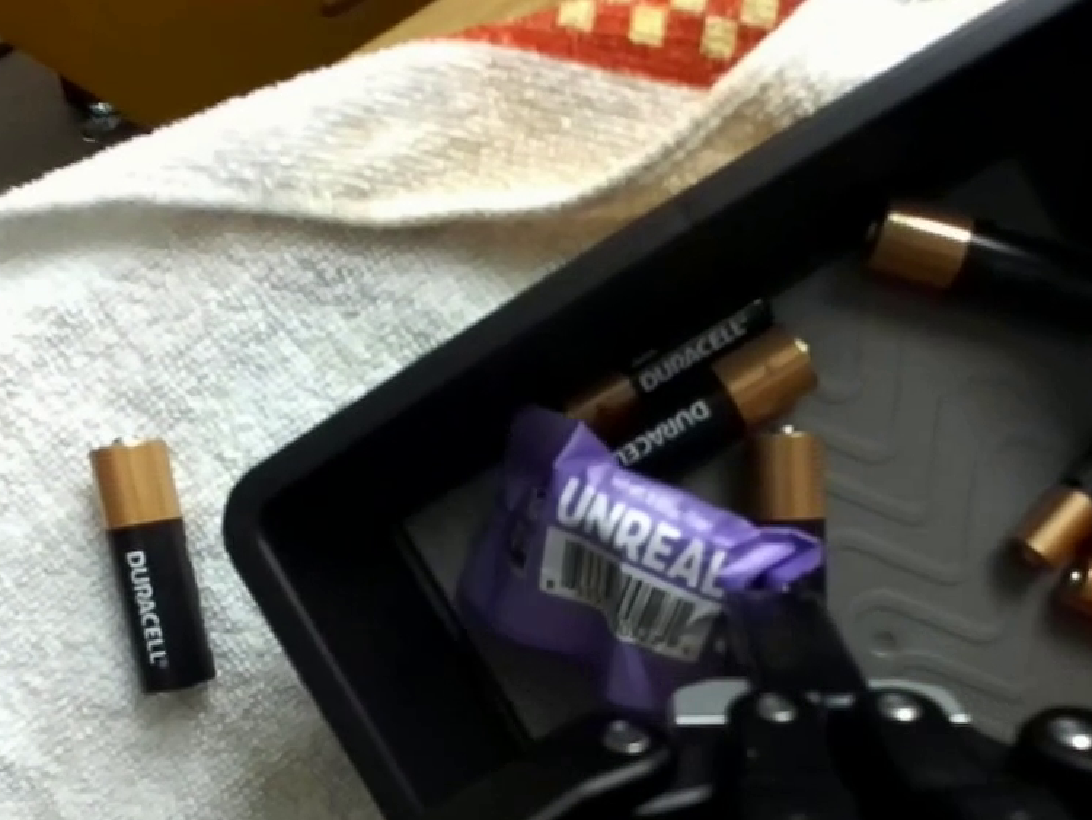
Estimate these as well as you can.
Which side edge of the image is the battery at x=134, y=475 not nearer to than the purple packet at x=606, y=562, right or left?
right
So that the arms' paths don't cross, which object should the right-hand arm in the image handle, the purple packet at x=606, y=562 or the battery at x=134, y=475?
the purple packet
